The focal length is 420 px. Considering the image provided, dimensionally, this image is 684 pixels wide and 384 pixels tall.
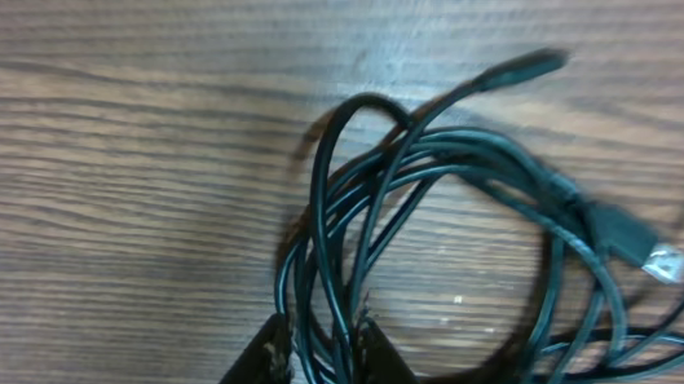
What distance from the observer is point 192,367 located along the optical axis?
17.1 centimetres

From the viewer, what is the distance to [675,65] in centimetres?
17.2

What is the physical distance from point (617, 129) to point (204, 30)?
0.555 ft

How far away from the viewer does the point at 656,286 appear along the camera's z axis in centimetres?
18.3

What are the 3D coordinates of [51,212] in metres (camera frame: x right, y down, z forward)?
(-0.115, 0.008, 0.160)

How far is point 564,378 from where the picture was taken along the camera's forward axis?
7.14 inches

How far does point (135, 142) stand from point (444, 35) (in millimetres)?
127

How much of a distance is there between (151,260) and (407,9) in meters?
0.141

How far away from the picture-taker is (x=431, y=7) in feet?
0.532

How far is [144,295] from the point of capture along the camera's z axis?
0.167 meters

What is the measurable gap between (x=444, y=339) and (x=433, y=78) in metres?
0.108

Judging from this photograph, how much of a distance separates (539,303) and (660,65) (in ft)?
0.355

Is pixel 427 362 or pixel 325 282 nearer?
pixel 325 282

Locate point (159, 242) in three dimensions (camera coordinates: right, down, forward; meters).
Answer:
(-0.073, 0.020, 0.165)

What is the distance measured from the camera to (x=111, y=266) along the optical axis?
0.164 m

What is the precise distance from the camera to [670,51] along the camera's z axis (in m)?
0.171

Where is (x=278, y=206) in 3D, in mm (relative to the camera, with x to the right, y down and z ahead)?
(-25, 6, 167)

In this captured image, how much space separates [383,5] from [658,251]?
15.3 centimetres

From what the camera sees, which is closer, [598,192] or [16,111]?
[16,111]

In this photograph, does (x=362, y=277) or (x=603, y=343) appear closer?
(x=362, y=277)

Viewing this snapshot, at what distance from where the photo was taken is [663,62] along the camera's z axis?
17.2 cm
